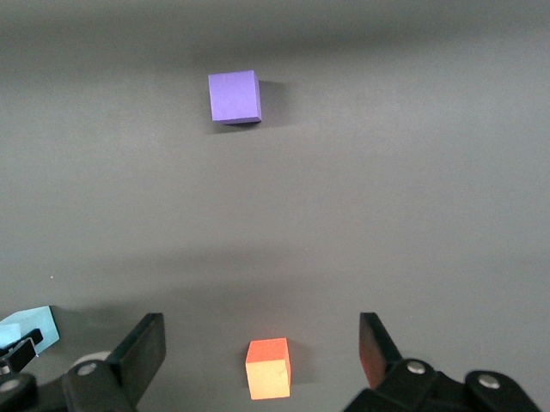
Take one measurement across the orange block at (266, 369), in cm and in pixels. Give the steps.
Actual span ~ 6.5 cm
Opposite edges: (247, 371), (290, 367)
Span in pixels = sqrt((290 - 247)**2 + (371 - 367)**2) = 43 px
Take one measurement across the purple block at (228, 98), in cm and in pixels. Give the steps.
Actual span ~ 6.4 cm
Opposite edges: (211, 100), (259, 95)
Span in pixels = sqrt((259 - 211)**2 + (100 - 95)**2) = 48 px
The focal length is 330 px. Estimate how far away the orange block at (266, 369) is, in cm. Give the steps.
Distance = focal length * actual span / span in pixels = 330 * 6.5 / 43 = 49.9 cm
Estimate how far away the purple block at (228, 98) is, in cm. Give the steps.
Distance = focal length * actual span / span in pixels = 330 * 6.4 / 48 = 44.0 cm
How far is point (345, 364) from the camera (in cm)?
55.0
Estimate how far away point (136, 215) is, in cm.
52.9
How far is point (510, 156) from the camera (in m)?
0.484
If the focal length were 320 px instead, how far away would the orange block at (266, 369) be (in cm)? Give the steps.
Distance = focal length * actual span / span in pixels = 320 * 6.5 / 43 = 48.4 cm
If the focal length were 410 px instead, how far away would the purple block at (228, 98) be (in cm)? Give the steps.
Distance = focal length * actual span / span in pixels = 410 * 6.4 / 48 = 54.7 cm
